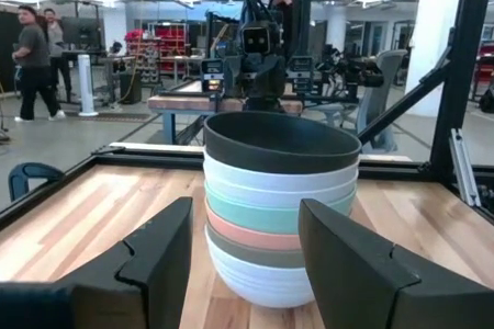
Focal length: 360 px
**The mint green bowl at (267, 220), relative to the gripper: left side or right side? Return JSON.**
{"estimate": "right"}

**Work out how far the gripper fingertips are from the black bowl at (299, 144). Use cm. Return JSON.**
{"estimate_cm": 29.9}

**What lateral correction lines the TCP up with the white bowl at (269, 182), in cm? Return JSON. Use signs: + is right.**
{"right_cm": 3.0}

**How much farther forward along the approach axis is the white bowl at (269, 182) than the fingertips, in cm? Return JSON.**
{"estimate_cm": 16.8}

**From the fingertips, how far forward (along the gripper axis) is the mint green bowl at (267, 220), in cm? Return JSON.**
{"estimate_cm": 16.6}

